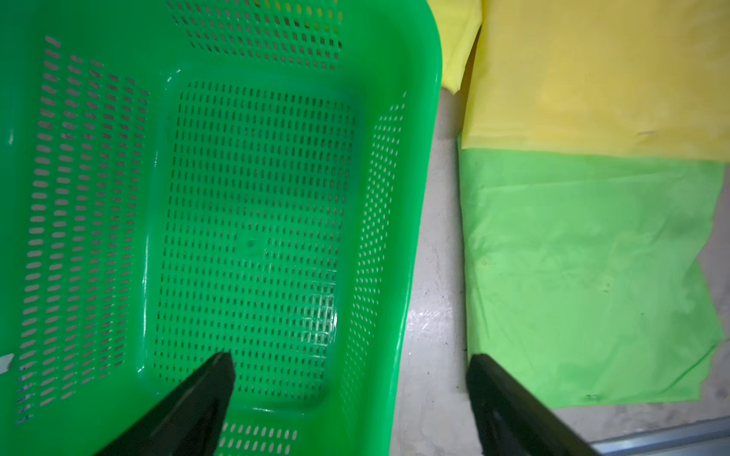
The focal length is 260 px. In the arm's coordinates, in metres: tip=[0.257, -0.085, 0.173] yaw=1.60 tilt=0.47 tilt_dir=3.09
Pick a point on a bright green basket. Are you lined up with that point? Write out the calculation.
Bright green basket: pixel (216, 138)
Where the gripper would land: (352, 289)
Error right in the picture ≈ -0.120 m
Error up in the picture ≈ 0.122 m
Picture right, in the arm's axes = (cos(yaw), sin(yaw)) = (cos(1.60), sin(1.60)) = (-0.029, 1.000)
Picture up, in the arm's axes = (-sin(yaw), cos(yaw)) = (-1.000, -0.029)
Move = error right × picture right + error up × picture up = -0.120 × (-0.029, 1.000) + 0.122 × (-1.000, -0.029) = (-0.119, -0.124) m
Goal = tip + move = (0.257, -0.085) + (-0.119, -0.124) = (0.138, -0.209) m
Length of the move = √((-0.119)² + (-0.124)²) = 0.172 m
Lined up (within 0.02 m)? 0.172 ≥ 0.02, so no
